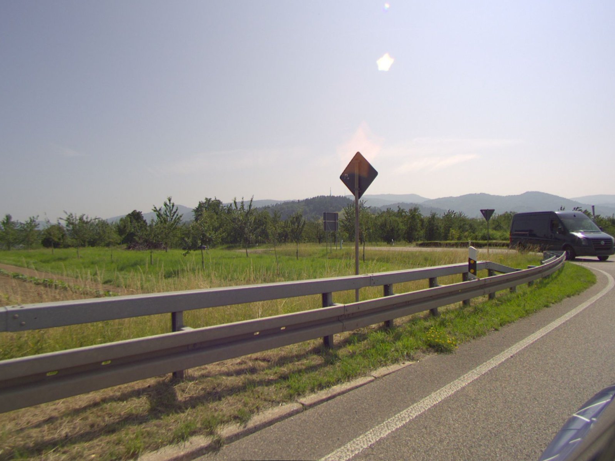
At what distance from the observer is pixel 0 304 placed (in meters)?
12.7

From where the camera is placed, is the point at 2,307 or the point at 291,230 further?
the point at 291,230

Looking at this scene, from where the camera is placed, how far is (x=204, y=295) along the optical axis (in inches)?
579

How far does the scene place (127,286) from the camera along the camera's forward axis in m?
18.0

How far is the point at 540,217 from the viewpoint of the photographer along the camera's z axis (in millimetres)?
23036

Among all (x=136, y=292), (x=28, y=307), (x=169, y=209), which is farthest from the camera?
(x=169, y=209)

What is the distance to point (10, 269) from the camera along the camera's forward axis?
24.1m

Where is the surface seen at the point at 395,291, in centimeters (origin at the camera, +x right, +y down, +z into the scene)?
(208, 138, 930)

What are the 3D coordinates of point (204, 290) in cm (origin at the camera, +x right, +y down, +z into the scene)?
(-432, 241, 1573)

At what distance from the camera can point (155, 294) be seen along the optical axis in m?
15.6

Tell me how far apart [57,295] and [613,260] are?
24.9m

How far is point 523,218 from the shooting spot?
24496 mm

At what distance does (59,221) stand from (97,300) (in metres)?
23.8

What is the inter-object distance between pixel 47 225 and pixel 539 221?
4110 centimetres

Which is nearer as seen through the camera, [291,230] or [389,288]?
[389,288]

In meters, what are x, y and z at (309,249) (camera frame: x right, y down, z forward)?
(0.11, 1.85, 38.45)

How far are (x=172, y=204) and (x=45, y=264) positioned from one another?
15158mm

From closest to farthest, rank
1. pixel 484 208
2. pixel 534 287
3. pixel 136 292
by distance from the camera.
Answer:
pixel 534 287, pixel 136 292, pixel 484 208

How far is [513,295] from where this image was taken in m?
8.40

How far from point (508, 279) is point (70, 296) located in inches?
583

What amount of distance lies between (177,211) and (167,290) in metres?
26.3

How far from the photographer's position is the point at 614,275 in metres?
13.2

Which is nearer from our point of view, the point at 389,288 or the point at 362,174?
the point at 362,174
